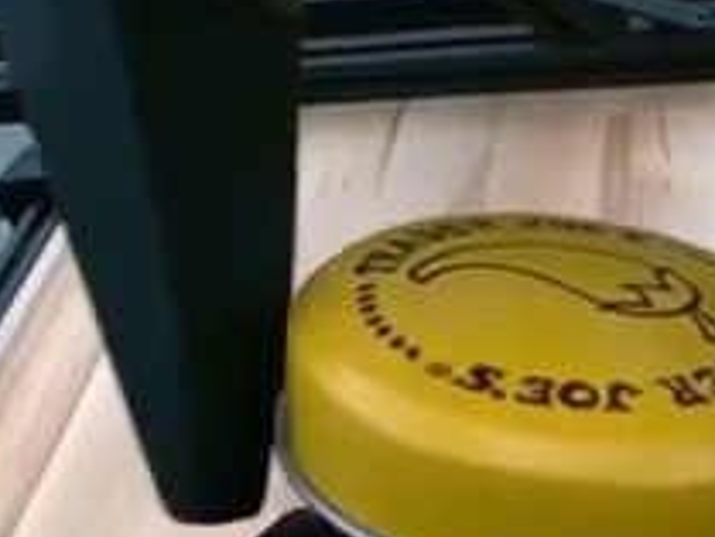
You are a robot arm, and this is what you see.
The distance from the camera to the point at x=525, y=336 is 85 millimetres.
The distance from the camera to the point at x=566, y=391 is 79 millimetres.
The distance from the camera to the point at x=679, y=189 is 410 millimetres.
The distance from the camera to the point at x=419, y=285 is 94 millimetres.
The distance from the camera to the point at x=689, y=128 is 434 millimetres.
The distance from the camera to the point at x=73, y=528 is 361 millimetres.
